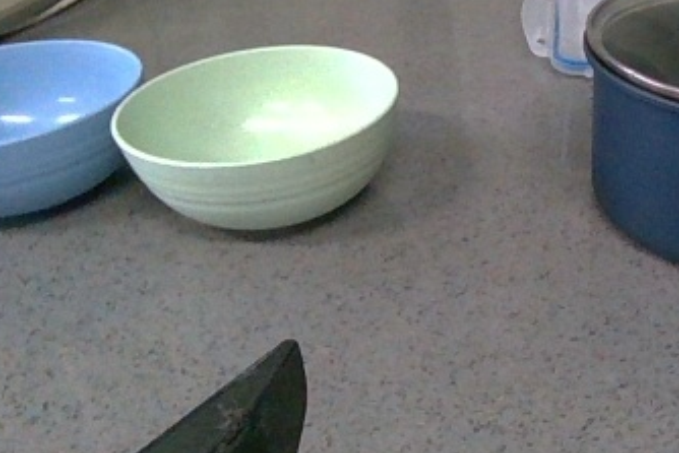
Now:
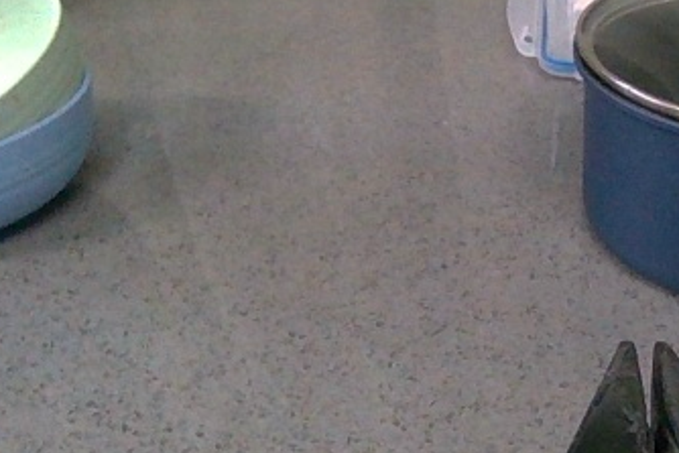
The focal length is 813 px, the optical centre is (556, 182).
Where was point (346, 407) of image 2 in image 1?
[379, 355]
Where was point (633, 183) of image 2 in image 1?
[637, 161]
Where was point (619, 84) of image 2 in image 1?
[624, 70]
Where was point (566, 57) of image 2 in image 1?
[577, 57]
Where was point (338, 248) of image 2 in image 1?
[368, 223]
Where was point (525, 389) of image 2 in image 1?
[539, 341]
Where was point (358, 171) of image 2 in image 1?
[385, 157]
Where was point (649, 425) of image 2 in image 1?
on the gripper
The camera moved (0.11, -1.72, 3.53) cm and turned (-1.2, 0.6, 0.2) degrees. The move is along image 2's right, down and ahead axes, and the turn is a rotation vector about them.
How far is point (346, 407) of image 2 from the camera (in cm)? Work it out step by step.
In image 1: (379, 355)
Lens distortion: small
With the camera's turn undone = (379, 355) rotated by (1.2, -0.6, -0.2) degrees = (371, 338)
Disparity in y = 338 − 407 = -69 px
Pixels from centre = 338 − 182 = 156 px
Depth = (focal length × move down − pixels from centre × move ahead) / disparity = (813 × (-1.72) − 156 × 3.53) / (-69) = (-1398.36 − 550.68) / (-69) = -1949.04 / (-69) = 28.2 cm
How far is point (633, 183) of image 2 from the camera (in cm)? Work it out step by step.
In image 1: (637, 161)
Lens distortion: small
With the camera's turn undone = (637, 161) rotated by (1.2, -0.6, -0.2) degrees = (628, 144)
Disparity in y = 144 − 183 = -39 px
Pixels from centre = 144 − 182 = -38 px
Depth = (focal length × move down − pixels from centre × move ahead) / disparity = (813 × (-1.72) − (-38) × 3.53) / (-39) = (-1398.36 − (-134.14)) / (-39) = -1264.22 / (-39) = 32.4 cm
